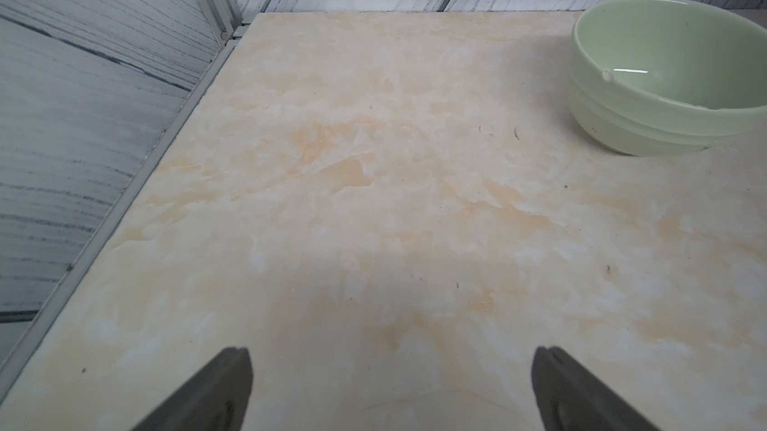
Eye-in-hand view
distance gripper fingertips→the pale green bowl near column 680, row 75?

0.271 m

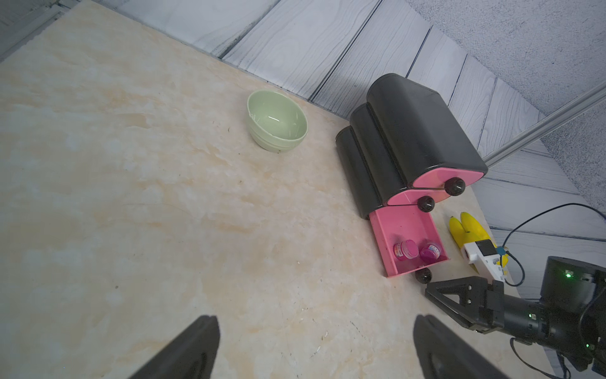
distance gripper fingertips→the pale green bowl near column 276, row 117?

0.378 m

